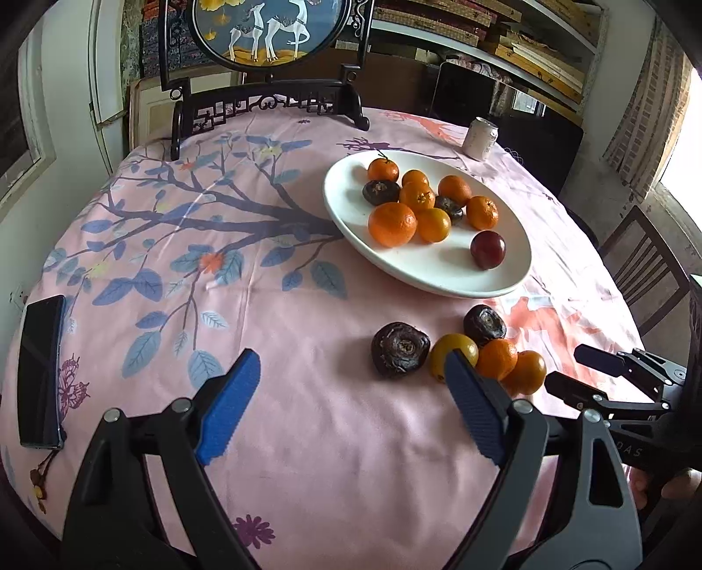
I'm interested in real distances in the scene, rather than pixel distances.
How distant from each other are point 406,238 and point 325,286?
86 millimetres

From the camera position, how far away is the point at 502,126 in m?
1.013

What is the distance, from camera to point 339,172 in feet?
0.984

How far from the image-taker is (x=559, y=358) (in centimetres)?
20.9

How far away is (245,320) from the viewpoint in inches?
7.63

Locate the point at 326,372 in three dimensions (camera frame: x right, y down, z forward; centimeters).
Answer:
(-1.7, 6.6, 18.0)

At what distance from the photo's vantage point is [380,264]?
210mm

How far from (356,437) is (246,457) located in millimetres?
72

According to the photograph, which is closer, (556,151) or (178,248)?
(178,248)

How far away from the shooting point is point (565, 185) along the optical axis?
1.172 metres

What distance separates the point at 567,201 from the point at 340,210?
5.455ft

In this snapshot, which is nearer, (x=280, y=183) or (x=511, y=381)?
(x=511, y=381)

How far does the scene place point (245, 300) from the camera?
205mm

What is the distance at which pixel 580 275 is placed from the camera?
0.302 metres

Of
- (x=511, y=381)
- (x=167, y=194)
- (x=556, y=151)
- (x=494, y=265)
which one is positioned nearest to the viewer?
(x=511, y=381)

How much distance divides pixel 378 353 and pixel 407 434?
6.1 cm

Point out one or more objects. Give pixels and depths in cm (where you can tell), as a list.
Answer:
- white plate (421, 274)
- wooden chair (645, 272)
- black phone (40, 368)
- yellow fruit (443, 348)
- dark fruit (399, 349): 18.0 cm
- red plum (487, 249): 24.7 cm

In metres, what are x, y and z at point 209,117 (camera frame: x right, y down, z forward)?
(-0.264, -0.301, 0.388)
